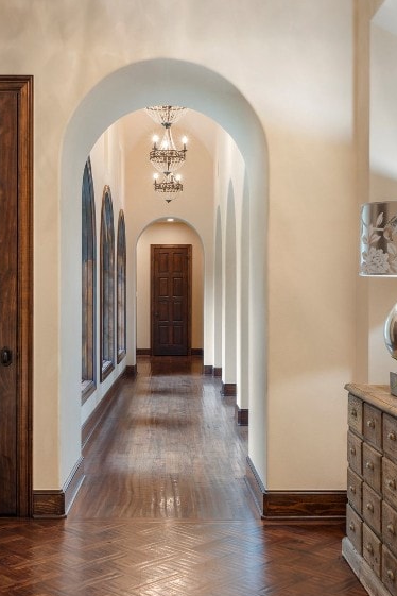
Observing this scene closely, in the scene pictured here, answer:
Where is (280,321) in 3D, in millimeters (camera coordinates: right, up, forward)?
(568, -162, 5049)

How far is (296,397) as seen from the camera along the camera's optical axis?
5.05 meters

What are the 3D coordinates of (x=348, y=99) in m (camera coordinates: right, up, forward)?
(1.03, 1.36, 5.04)

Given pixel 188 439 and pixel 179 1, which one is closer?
pixel 179 1

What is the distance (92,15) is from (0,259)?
1.80 metres

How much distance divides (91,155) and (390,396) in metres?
6.04

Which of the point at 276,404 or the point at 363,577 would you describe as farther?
the point at 276,404

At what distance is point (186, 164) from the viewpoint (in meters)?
14.7

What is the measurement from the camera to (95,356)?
9.04m

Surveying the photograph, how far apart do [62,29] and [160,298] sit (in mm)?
14882

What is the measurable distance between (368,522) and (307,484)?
1.26 m

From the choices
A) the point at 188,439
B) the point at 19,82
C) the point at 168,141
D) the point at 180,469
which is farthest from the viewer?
the point at 168,141

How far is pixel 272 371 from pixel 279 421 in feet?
1.15

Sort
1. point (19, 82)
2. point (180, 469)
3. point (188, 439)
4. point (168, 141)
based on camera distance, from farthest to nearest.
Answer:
point (168, 141) > point (188, 439) > point (180, 469) > point (19, 82)

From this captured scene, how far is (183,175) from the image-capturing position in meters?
14.7

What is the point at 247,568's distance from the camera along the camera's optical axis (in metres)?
4.16

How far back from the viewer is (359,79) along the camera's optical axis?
4.96 meters

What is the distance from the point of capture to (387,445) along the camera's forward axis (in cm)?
351

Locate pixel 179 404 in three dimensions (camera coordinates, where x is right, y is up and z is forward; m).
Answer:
(-0.28, -1.57, 10.72)

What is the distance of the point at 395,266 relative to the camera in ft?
12.2

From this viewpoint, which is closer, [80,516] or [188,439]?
[80,516]

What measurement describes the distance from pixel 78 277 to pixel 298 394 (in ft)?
6.83

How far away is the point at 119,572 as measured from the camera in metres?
4.06
